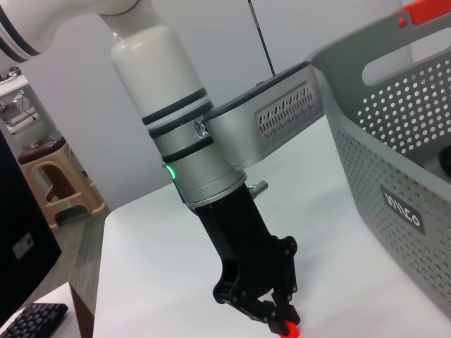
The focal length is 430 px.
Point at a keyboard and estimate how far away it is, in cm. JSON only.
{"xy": [38, 320], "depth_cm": 87.6}
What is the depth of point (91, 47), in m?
0.695
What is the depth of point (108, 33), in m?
0.690
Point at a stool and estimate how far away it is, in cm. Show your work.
Location: (49, 154)
Edge pixels: (39, 140), (73, 206)
Size in the image = √((73 - 39)² + (206 - 140)²) = 74 px
Real size ≈ 44.6 cm
Depth = focal length × real size / size in the image = 430 × 44.6 / 74 = 259.2 cm
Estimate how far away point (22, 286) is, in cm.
83.6
